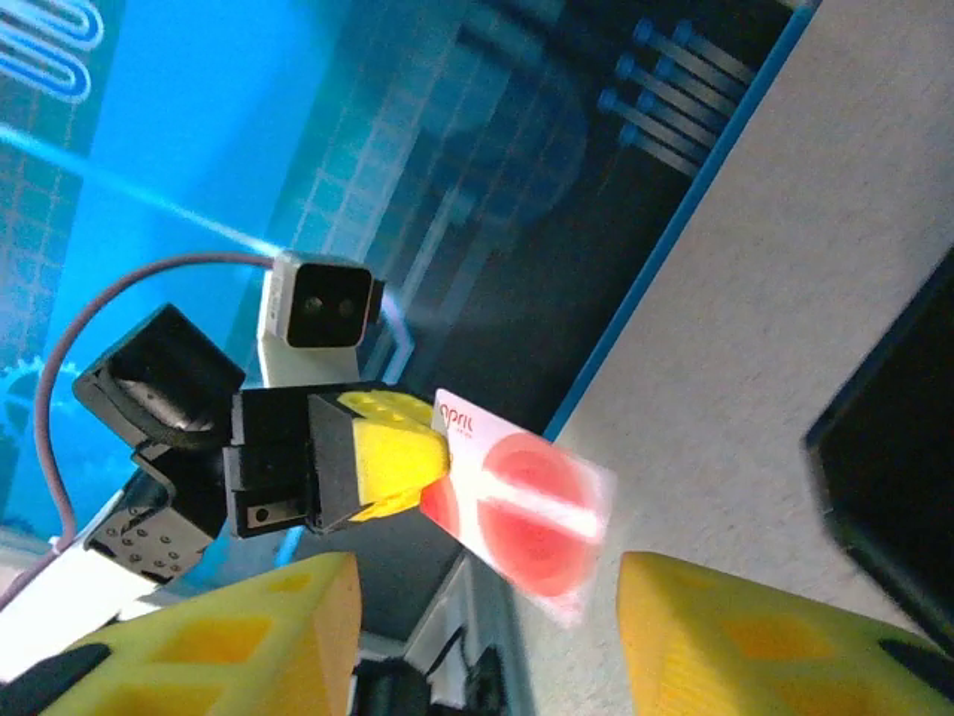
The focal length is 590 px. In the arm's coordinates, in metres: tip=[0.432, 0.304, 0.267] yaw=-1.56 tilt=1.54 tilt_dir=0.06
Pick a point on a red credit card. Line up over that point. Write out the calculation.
Red credit card: pixel (525, 509)
Going straight down, the gripper lands: right of the image
Offset right in the image ≈ -0.049 m
Offset up in the image ≈ 0.083 m
Image right, in the arm's axes = (cos(yaw), sin(yaw)) = (cos(-1.56), sin(-1.56)) = (0.011, -1.000)
Image up, in the arm's axes = (-sin(yaw), cos(yaw)) = (1.000, 0.011)
Move = offset right × image right + offset up × image up = -0.049 × (0.011, -1.000) + 0.083 × (1.000, 0.011) = (0.082, 0.050) m
Target = tip + move = (0.432, 0.304) + (0.082, 0.050) = (0.514, 0.354) m
Length of the move = √(0.082² + 0.050²) = 0.096 m
Lined up before the move (within 0.02 m)? 0.096 ≥ 0.02, so no
